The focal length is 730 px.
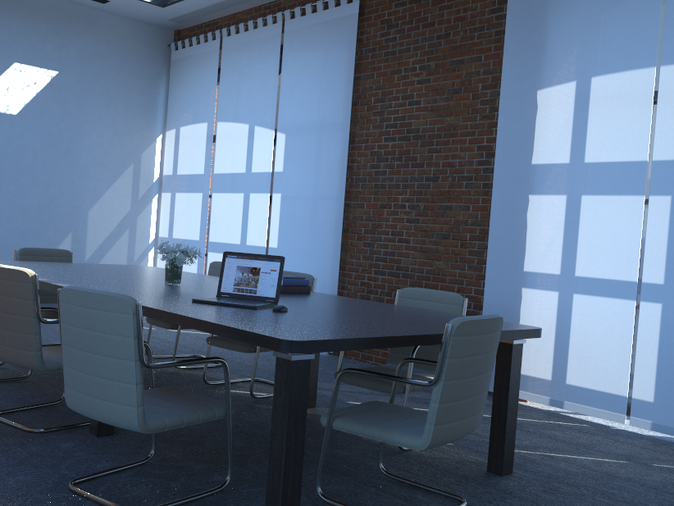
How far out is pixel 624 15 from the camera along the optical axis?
17.7 feet

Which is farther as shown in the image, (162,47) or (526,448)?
(162,47)

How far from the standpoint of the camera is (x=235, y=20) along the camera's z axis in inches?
365

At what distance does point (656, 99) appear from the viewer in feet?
18.7

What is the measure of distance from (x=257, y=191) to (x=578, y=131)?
4.09 m

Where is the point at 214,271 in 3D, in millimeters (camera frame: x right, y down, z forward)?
(-1151, 169, 6815)

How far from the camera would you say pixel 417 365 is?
15.6ft

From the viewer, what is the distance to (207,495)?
3.27 metres

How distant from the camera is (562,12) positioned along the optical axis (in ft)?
18.9

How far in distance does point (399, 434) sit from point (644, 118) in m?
3.37

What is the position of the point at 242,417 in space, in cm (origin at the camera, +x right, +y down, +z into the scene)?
(-62, 108, 474)

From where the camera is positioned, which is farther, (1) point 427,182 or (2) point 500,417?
(1) point 427,182

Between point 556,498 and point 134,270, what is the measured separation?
161 inches

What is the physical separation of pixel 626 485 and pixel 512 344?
3.24 ft

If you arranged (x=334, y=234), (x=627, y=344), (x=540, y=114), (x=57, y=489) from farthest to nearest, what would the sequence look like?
(x=334, y=234), (x=540, y=114), (x=627, y=344), (x=57, y=489)

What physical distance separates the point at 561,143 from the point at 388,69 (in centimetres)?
219

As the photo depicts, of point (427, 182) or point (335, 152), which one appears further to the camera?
point (335, 152)

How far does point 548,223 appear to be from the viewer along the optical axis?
18.9ft

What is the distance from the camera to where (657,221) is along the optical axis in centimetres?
515

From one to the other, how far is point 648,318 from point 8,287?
13.8 ft

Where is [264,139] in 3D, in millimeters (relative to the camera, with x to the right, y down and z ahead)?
(-853, -1340, 8549)

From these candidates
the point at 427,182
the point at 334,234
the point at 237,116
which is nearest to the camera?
the point at 427,182

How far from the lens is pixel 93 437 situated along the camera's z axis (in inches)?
160
